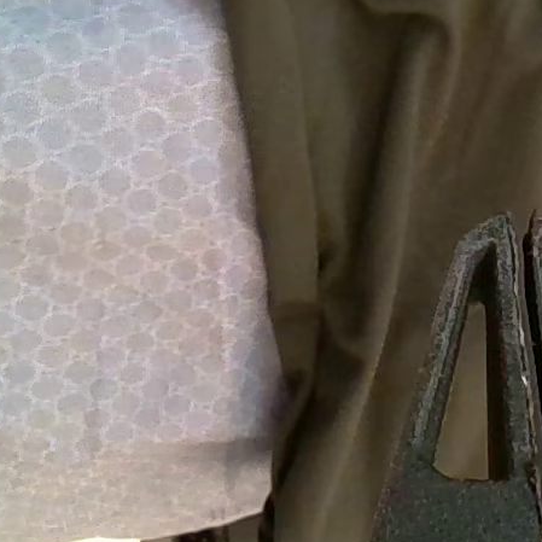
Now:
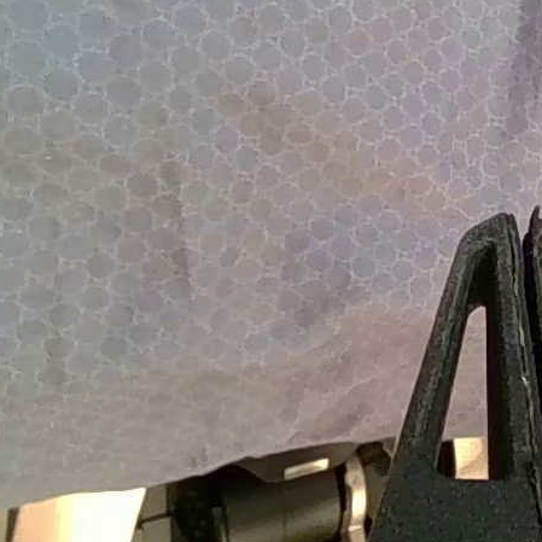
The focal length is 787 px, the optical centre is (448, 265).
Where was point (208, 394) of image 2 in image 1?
[231, 456]
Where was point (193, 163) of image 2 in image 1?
[233, 249]
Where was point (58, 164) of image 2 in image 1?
[107, 252]
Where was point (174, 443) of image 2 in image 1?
[196, 498]
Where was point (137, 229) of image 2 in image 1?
[176, 310]
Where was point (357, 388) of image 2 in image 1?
hidden
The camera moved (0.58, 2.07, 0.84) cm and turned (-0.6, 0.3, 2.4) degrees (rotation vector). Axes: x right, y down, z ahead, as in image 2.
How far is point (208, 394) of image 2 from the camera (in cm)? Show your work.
In image 1: (231, 456)
Lens distortion: small
Corrected for the turn = (231, 456) rotated by (0.6, -0.3, -2.4) degrees = (235, 457)
Parallax in y = 457 - 394 = 63 px
Pixels from centre = 457 - 265 = 192 px
Depth = (focal length × move down - pixels from centre × move ahead) / parallax = (787 × 2.07 - 192 × 0.84) / 63 = (1629.09 - 161.28) / 63 = 1467.81 / 63 = 23.3 cm
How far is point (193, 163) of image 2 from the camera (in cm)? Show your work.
In image 1: (233, 249)
Lens distortion: small
Corrected for the turn = (233, 249) rotated by (0.6, -0.3, -2.4) degrees = (228, 250)
Parallax in y = 250 - 163 = 87 px
Pixels from centre = 250 - 265 = -15 px
Depth = (focal length × move down - pixels from centre × move ahead) / parallax = (787 × 2.07 - (-15) × 0.84) / 87 = (1629.09 - (-12.6)) / 87 = 1641.69 / 87 = 18.9 cm
